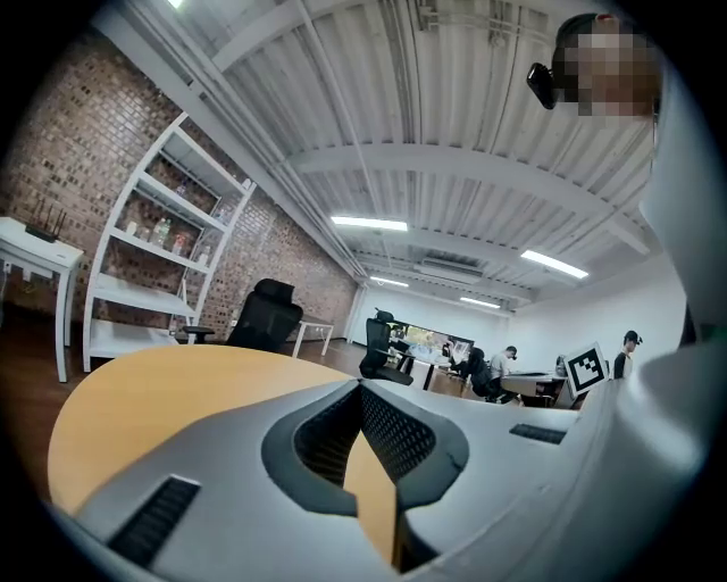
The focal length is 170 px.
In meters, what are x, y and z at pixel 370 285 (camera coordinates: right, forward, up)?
(0.334, 5.351, 0.097)

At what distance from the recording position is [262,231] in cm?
220.6

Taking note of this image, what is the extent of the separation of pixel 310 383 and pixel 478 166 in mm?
2039

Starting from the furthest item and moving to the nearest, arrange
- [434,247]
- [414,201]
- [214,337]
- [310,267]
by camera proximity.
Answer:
1. [310,267]
2. [434,247]
3. [414,201]
4. [214,337]

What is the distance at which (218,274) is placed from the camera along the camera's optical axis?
173.5 cm

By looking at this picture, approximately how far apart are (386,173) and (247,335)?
2276 mm

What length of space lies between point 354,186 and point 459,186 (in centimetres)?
143.4

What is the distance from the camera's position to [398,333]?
177.16 inches

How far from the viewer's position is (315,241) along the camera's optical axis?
11.091 ft

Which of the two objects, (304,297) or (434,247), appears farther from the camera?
(304,297)

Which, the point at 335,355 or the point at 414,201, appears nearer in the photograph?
the point at 414,201

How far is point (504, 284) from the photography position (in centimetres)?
352.2

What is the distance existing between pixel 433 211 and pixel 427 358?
2.086 metres

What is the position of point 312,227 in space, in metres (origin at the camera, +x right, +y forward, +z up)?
(-0.908, 3.149, 1.177)

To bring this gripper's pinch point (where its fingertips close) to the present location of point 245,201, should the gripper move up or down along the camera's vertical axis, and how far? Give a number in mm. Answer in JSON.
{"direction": "up", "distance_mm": 871}

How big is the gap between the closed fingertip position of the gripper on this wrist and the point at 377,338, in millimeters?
1859

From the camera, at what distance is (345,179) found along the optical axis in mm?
2206

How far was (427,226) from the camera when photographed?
2730 millimetres

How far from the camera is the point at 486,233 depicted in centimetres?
230.9

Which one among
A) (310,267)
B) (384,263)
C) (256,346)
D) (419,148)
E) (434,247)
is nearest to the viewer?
(256,346)

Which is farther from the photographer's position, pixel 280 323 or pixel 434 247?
pixel 434 247

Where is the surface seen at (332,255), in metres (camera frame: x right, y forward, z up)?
(-0.656, 3.969, 0.796)

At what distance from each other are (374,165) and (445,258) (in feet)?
8.886

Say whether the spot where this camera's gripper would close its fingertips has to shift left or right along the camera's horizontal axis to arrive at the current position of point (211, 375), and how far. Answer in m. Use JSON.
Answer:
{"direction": "left", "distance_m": 0.426}

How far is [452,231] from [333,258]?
2.661 metres

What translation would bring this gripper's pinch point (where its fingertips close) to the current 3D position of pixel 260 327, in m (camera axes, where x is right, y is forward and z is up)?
(-0.687, 0.958, -0.214)

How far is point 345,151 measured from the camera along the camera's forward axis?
1.627 m
